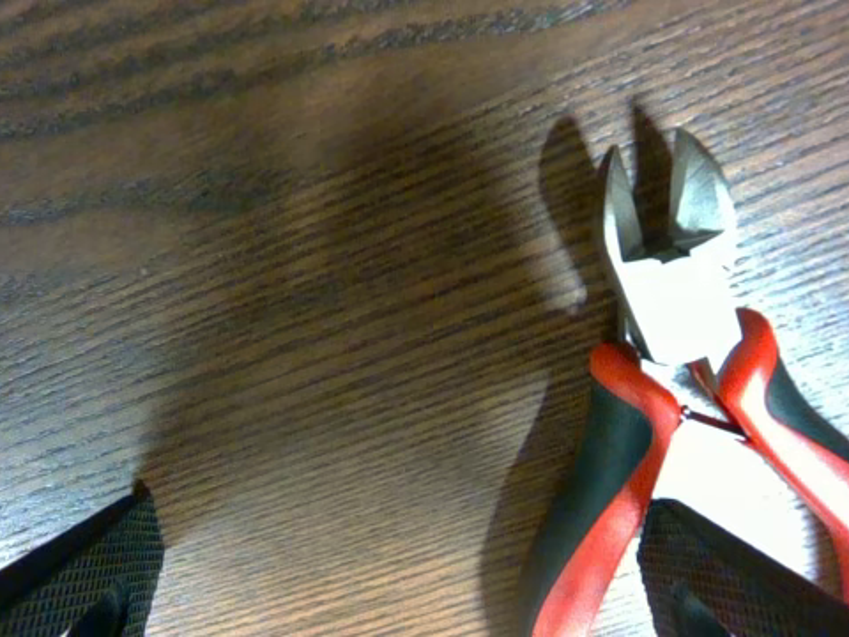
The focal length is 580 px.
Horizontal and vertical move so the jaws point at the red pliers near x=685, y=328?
Right: 3.7 centimetres and up: 3.9 centimetres.

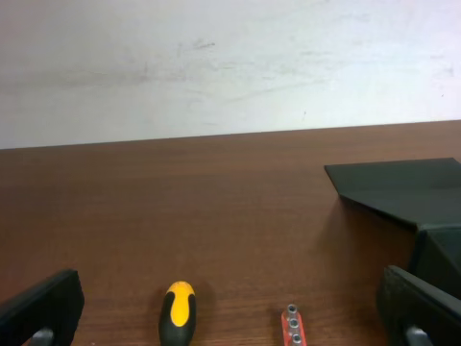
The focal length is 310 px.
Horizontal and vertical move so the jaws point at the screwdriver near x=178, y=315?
Left: 4.1 centimetres and down: 13.6 centimetres.

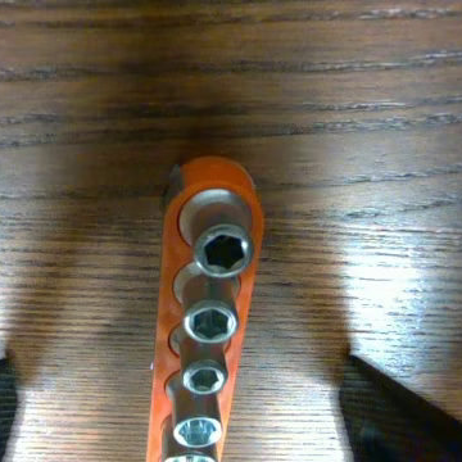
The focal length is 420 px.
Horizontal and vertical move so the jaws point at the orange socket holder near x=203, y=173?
Right: 0.5 centimetres and up: 5.1 centimetres.

